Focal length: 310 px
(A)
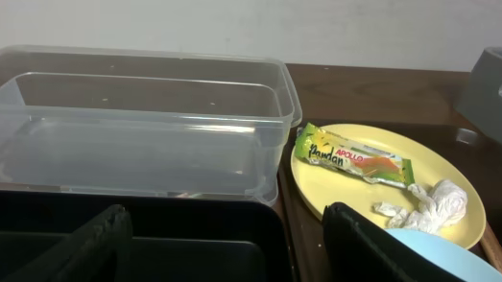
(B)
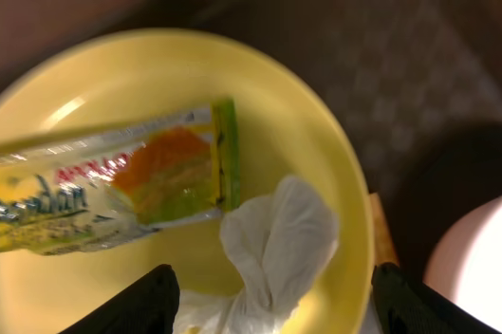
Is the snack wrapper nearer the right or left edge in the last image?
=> left
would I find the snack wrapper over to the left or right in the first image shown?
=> right
